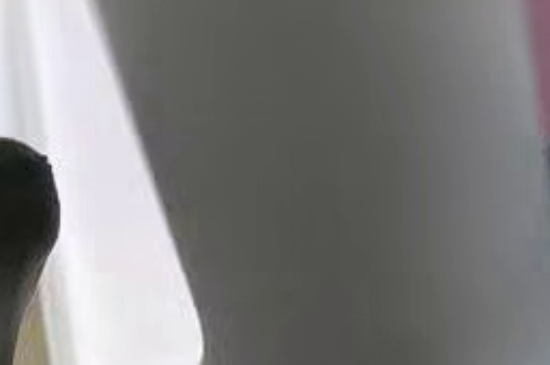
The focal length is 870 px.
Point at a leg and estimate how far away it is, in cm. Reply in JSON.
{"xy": [340, 123], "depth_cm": 6.4}
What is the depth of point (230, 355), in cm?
7.7
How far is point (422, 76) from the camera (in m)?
0.064
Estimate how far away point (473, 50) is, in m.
0.066
